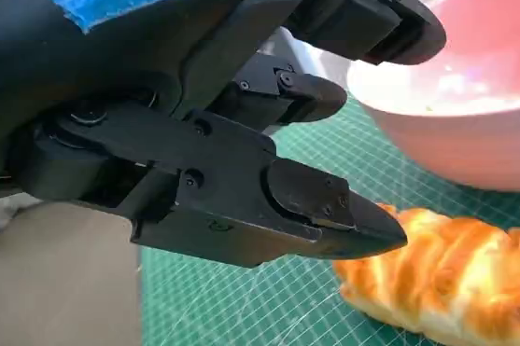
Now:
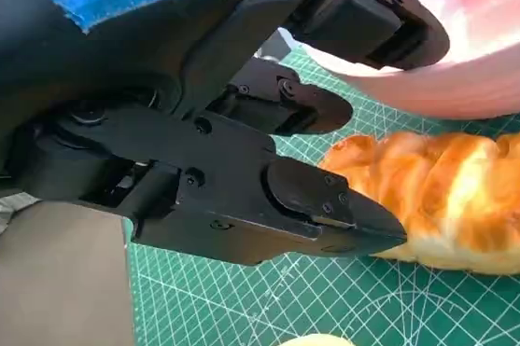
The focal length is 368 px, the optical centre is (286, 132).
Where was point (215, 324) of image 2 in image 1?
out of view
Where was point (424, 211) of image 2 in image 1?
[435, 288]
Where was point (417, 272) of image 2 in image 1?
[422, 344]
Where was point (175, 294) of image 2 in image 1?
[185, 326]
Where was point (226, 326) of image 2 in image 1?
out of view
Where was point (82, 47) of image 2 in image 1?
on the gripper
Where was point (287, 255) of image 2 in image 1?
[298, 305]
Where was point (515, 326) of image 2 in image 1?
out of view
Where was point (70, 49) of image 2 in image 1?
on the gripper
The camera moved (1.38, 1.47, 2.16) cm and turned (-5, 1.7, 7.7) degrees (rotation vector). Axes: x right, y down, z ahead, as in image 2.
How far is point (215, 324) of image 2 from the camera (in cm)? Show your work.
In image 1: out of view, so can't triangulate
Depth ≈ 21.7 cm
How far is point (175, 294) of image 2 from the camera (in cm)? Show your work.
In image 1: (185, 326)
Lens distortion: small
Corrected for the turn = (185, 326) rotated by (5, -1.7, -7.7) degrees = (202, 300)
Disparity in x = 202 - 175 = 27 px
Pixels from centre = 202 - 286 = -84 px
Depth = (focal length · move right - pixels from centre · move ahead) / disparity = (368 · 1.38 - (-84) · 2.16) / 27 = (507.84 - (-181.44)) / 27 = 689.28 / 27 = 25.5 cm
